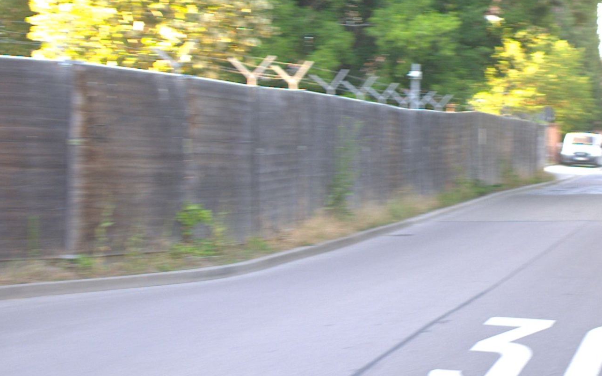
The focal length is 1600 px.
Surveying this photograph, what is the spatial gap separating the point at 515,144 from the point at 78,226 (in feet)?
109

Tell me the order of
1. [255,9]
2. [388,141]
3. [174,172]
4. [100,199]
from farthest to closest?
[388,141] > [255,9] > [174,172] > [100,199]

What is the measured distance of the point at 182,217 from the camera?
1854cm

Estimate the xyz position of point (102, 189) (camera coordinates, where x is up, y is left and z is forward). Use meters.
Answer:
(-0.02, 2.13, 17.19)

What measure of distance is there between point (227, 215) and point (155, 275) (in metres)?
2.89

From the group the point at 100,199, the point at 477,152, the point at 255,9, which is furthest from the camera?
the point at 477,152

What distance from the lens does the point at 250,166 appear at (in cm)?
2072

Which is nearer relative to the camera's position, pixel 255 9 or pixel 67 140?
pixel 67 140

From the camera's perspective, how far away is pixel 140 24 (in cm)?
2468

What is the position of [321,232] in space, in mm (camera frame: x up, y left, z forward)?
(-626, -289, 22897)

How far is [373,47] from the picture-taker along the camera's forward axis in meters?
43.4

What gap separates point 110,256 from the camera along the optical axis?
56.4 ft

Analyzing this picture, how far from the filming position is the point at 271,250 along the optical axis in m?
20.8

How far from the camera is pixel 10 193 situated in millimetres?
16175

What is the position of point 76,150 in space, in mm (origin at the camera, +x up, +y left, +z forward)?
(391, 2347, 16789)

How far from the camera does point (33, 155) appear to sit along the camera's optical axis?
53.5 feet

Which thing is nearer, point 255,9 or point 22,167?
point 22,167

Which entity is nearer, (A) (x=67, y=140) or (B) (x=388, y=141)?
(A) (x=67, y=140)

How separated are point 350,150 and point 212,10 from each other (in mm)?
3399

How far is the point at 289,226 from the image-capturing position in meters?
22.0

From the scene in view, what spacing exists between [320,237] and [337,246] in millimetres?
383

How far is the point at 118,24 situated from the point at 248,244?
20.6 ft

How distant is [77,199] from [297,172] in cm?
640
